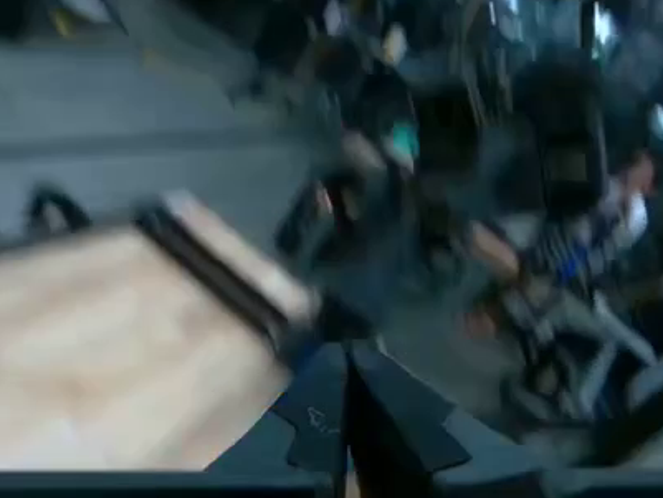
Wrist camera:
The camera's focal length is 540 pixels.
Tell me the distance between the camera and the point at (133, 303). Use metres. about 0.72 m
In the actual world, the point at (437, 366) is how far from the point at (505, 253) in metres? about 1.04 m
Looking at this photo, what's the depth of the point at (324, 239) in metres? about 2.46 m
